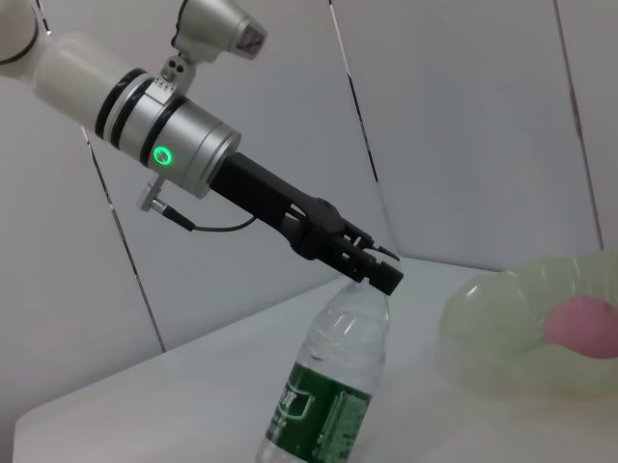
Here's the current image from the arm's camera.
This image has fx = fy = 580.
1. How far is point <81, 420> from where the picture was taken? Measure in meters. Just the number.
0.675
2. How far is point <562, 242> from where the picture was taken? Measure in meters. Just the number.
0.660
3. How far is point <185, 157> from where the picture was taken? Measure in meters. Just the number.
0.393
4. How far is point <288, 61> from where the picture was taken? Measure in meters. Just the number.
0.868
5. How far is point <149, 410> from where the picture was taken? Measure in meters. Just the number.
0.647
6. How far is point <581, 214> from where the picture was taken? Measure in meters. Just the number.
0.623
